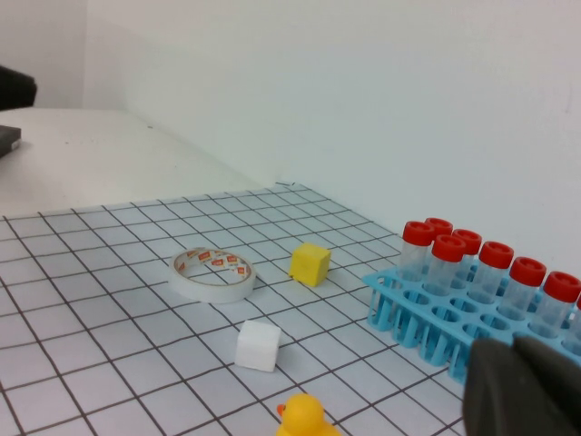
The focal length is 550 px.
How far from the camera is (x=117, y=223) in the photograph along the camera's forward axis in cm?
67.8

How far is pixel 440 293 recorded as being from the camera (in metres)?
0.542

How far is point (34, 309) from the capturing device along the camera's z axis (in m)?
0.488

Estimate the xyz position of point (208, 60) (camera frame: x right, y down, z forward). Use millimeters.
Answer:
(-149, -326, 1095)

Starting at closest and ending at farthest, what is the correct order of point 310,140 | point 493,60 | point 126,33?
point 493,60 < point 310,140 < point 126,33

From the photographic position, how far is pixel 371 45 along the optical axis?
809mm

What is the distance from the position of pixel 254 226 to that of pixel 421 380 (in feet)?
1.087

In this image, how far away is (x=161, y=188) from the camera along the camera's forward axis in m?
0.918

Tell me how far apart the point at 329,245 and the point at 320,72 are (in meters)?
0.315

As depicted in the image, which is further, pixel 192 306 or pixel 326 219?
pixel 326 219

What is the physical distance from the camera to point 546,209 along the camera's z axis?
0.660m

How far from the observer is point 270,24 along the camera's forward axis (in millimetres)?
953

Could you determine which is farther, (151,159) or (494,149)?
(151,159)

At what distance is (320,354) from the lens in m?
0.502

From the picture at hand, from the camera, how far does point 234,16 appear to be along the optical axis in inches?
39.99

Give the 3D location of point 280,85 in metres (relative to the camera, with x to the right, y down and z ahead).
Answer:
(-0.004, -0.243, 0.964)

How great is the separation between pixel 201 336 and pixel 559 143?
458 mm

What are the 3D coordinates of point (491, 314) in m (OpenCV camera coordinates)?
(0.193, 0.084, 0.512)

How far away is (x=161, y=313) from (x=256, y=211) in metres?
0.317

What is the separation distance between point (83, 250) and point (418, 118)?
47.5 cm

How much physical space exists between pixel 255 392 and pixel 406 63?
1.727 feet

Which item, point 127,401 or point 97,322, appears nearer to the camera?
point 127,401

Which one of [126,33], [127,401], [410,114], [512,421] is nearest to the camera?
[512,421]
